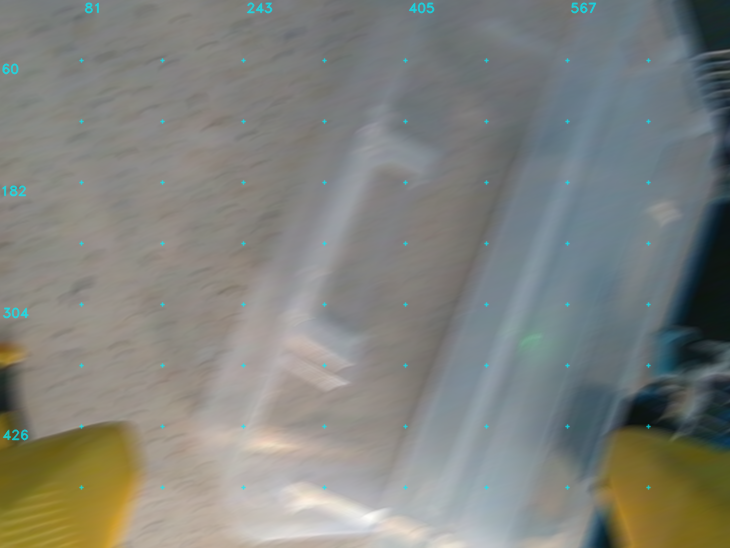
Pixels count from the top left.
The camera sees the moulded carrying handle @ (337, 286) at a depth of 27 cm.
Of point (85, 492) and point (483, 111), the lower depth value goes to point (85, 492).
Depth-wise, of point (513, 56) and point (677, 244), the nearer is point (677, 244).
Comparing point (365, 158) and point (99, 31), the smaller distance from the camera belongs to point (99, 31).
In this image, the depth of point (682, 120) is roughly 23 cm.
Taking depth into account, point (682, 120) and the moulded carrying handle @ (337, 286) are 19 cm apart.
